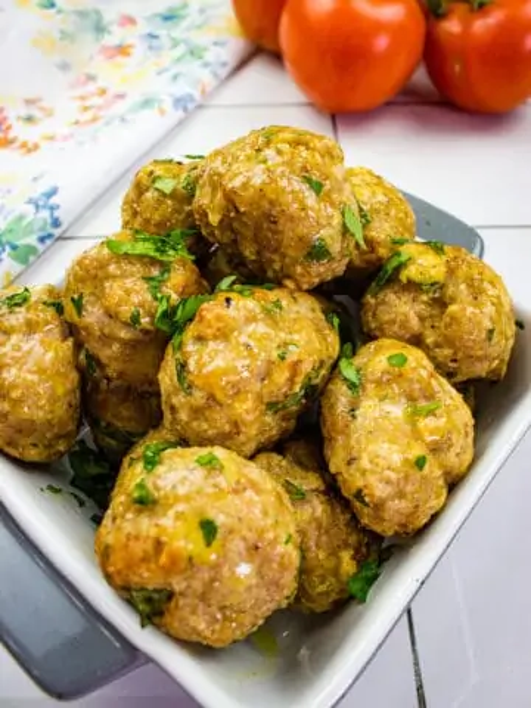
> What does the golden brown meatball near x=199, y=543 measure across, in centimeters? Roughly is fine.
4
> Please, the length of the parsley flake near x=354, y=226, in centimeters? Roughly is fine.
1
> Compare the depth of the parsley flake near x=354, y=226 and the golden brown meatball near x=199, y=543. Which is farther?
parsley flake
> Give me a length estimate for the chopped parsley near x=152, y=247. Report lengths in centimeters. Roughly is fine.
2
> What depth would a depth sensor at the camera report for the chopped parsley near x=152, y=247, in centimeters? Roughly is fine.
34
